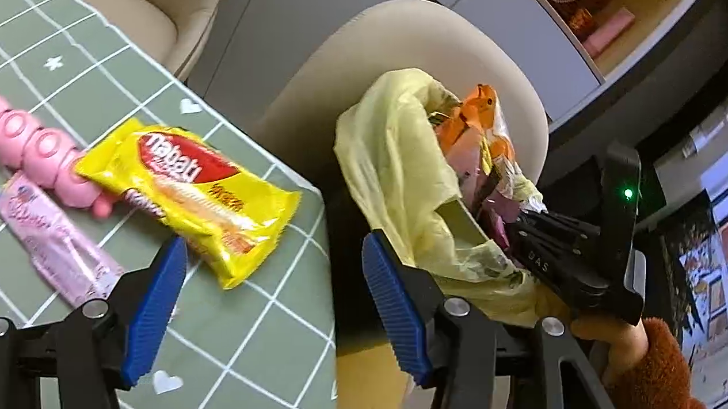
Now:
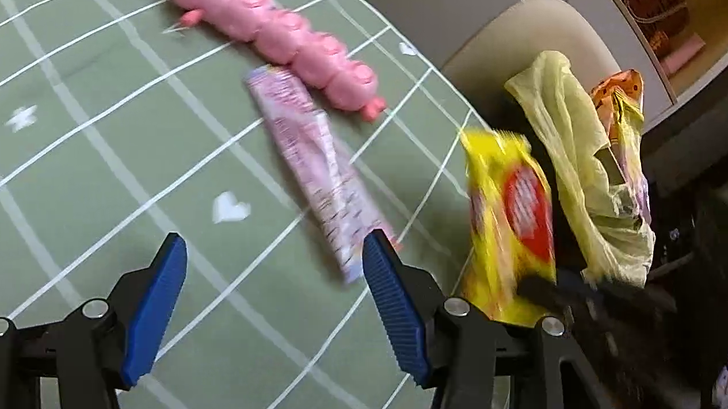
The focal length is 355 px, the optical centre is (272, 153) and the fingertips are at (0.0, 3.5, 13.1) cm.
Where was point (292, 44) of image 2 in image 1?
[15, 151]
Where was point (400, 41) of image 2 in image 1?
[183, 98]
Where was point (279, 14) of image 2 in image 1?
[5, 120]
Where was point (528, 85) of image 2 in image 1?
[351, 126]
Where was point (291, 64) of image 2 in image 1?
[23, 169]
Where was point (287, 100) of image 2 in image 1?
[20, 207]
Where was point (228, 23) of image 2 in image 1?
out of view
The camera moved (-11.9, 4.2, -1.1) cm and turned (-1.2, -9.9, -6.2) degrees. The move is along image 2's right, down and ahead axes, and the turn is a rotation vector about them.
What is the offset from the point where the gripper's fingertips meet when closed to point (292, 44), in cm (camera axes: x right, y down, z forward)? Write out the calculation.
Match in image 1: (15, 151)
Lens distortion: too large to triangulate
Depth ≈ 18.6 cm
Right of the camera ≈ 1.1 cm
Down from the camera ≈ -6.0 cm
From the fingertips = (right, down, depth) − fingertips = (1.1, -6.0, 18.6) − (0.0, 3.5, 13.1) = (1.1, -9.5, 5.5) cm
Is that point where the fingertips would close? no
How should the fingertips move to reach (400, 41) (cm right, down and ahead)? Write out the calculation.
Match in image 1: (183, 98)
Lens distortion: too large to triangulate
Depth ≈ 26.5 cm
Right of the camera ≈ 10.4 cm
Down from the camera ≈ -9.1 cm
From the fingertips = (right, down, depth) − fingertips = (10.4, -9.1, 26.5) − (0.0, 3.5, 13.1) = (10.4, -12.6, 13.4) cm
Is that point where the fingertips would close? no
